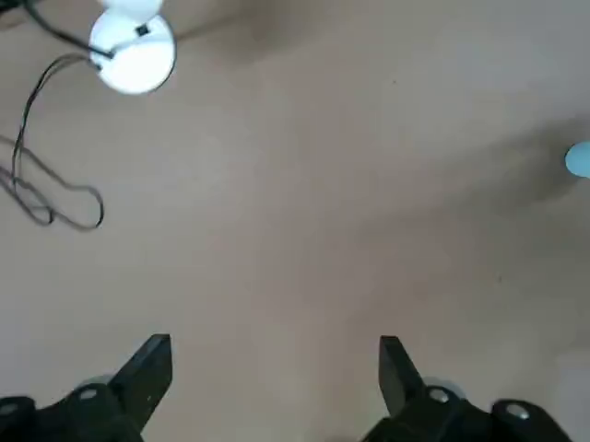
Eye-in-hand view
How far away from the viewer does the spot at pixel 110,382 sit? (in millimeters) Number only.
105
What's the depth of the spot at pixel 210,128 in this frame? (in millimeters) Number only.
619
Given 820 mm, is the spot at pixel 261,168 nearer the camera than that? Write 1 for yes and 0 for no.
1
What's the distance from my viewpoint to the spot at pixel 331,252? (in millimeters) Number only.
651
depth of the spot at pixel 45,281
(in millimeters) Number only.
676
